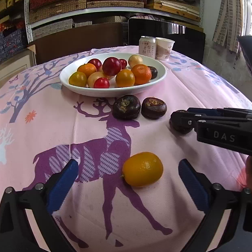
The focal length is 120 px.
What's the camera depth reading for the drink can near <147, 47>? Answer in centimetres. approximately 36.6 centimetres
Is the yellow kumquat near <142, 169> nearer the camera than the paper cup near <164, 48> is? yes
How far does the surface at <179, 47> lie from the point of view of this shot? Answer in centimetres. approximately 105.1 centimetres
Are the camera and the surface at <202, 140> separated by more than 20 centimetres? no
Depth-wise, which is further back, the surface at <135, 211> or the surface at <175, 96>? the surface at <175, 96>
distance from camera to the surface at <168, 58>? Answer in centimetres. approximately 41.2 centimetres
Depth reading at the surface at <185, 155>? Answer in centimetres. approximately 15.0 centimetres
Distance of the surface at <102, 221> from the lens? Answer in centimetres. approximately 9.6 centimetres
